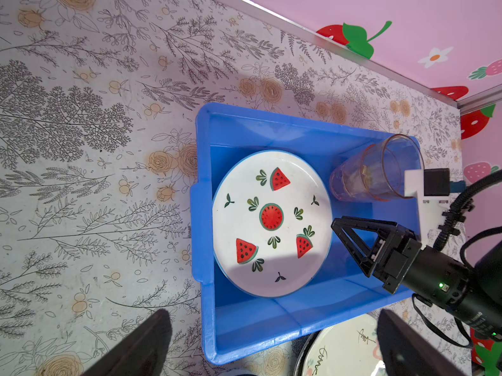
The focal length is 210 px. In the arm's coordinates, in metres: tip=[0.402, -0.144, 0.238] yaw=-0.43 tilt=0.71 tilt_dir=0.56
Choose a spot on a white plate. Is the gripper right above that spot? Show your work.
White plate: pixel (270, 214)
Spot straight below the gripper: (217, 269)
Error right in the image ~ 0.094 m
Error up in the image ~ 0.055 m
Image right, in the arm's axes = (cos(yaw), sin(yaw)) = (cos(-0.43), sin(-0.43)) = (0.909, -0.417)
Image up, in the arm's axes = (-sin(yaw), cos(yaw)) = (0.417, 0.909)
Move = error right * image right + error up * image up = 0.094 * (0.909, -0.417) + 0.055 * (0.417, 0.909) = (0.108, 0.011) m
Target = tip + move = (0.402, -0.144) + (0.108, 0.011) = (0.510, -0.133) m
Distance to move = sqrt(0.108**2 + 0.011**2) = 0.109 m
Lined up (within 0.02 m)? 0.109 >= 0.02, so no
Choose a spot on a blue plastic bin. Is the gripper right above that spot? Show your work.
Blue plastic bin: pixel (247, 324)
Spot straight below the gripper: (217, 269)
Error right in the image ~ 0.045 m
Error up in the image ~ -0.069 m
Image right, in the arm's axes = (cos(yaw), sin(yaw)) = (cos(-0.43), sin(-0.43)) = (0.909, -0.417)
Image up, in the arm's axes = (-sin(yaw), cos(yaw)) = (0.417, 0.909)
Move = error right * image right + error up * image up = 0.045 * (0.909, -0.417) + (-0.069) * (0.417, 0.909) = (0.012, -0.081) m
Target = tip + move = (0.402, -0.144) + (0.012, -0.081) = (0.414, -0.225) m
Distance to move = sqrt(0.012**2 + (-0.081)**2) = 0.082 m
Lined up (within 0.02 m)? 0.082 >= 0.02, so no
